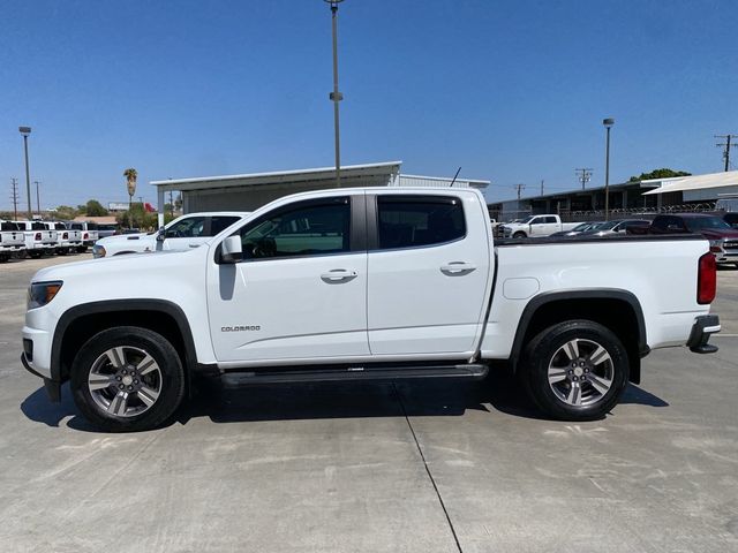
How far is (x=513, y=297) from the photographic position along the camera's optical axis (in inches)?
189

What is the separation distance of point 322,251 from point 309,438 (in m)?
1.50

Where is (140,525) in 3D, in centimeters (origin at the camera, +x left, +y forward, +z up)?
(133, 339, -145)

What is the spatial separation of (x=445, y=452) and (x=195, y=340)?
7.06ft

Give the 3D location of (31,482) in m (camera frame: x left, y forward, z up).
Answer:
(2.29, 3.97, -1.40)

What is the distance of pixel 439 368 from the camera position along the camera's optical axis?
15.8 feet

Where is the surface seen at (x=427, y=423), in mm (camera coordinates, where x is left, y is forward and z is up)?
(-498, 5008, -1257)

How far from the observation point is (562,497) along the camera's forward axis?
3.67 metres

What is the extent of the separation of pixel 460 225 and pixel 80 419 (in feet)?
12.4

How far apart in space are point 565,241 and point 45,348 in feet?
14.2

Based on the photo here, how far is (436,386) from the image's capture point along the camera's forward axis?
614 centimetres

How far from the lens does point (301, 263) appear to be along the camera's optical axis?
4699mm

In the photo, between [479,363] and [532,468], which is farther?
[479,363]

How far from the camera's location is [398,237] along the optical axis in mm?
4844

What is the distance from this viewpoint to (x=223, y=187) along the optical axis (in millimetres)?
35781

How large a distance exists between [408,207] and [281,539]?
9.12ft

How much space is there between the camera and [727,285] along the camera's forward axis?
15.1m

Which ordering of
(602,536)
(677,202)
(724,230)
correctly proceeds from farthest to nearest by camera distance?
(677,202) → (724,230) → (602,536)

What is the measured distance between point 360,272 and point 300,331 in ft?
2.23

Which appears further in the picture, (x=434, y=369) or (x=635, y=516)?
(x=434, y=369)

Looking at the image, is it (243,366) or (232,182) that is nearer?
(243,366)

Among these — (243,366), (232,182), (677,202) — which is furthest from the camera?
(677,202)

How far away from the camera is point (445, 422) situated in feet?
16.5
